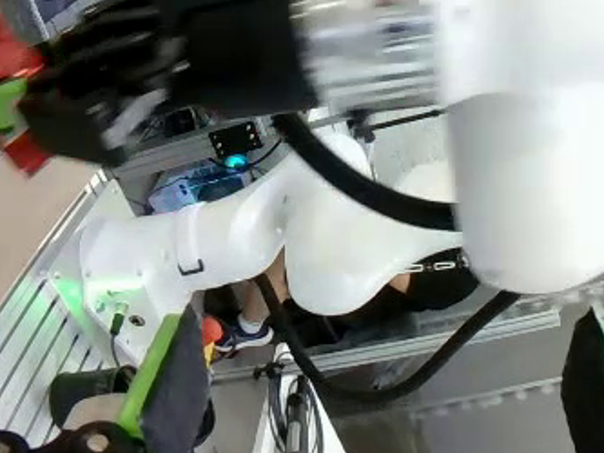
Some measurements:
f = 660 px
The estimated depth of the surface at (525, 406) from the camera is 321.4 centimeters.
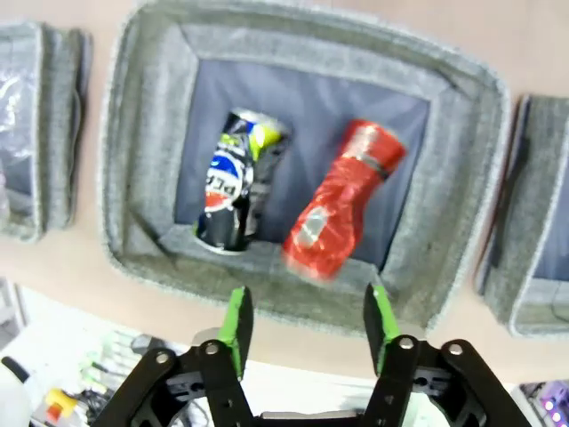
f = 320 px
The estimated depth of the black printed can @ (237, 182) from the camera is 24.1 centimeters.
